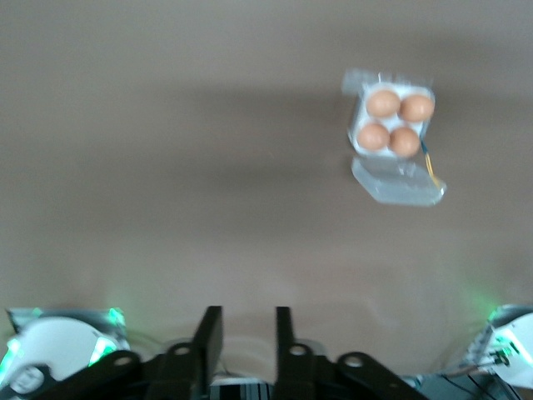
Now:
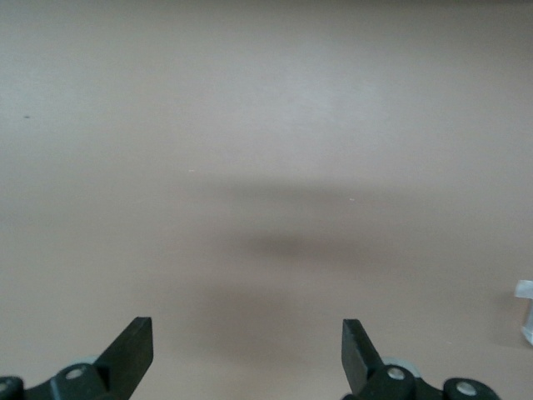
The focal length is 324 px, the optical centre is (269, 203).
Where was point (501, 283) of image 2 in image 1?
[326, 76]
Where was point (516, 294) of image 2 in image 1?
[343, 92]
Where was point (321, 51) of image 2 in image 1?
out of view
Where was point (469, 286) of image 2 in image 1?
[289, 81]
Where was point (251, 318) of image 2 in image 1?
[15, 144]
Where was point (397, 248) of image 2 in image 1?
[192, 27]
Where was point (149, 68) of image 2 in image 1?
out of view
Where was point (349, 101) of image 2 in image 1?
out of view
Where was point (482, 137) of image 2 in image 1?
out of view
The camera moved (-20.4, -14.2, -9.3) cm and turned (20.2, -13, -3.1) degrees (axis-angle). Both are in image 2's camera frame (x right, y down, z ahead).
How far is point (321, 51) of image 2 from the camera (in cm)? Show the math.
Same point in image 1: out of view, so can't triangulate
Depth ≈ 49.1 cm
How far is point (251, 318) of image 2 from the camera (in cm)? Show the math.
Same point in image 1: (15, 144)
Lens distortion: small
Without the rotation = (15, 144) rotated by (-20.2, 13, 3.1) degrees = (119, 250)
Shift in x = 119 - 251 = -132 px
Pixels from centre = 119 - 269 = -150 px
Depth = (focal length × move right - pixels from centre × move ahead) / shift = (324 × (-20.4) - (-150) × (-9.3)) / (-132) = (-6609.6 - 1395) / (-132) = -8004.6 / (-132) = 60.6 cm
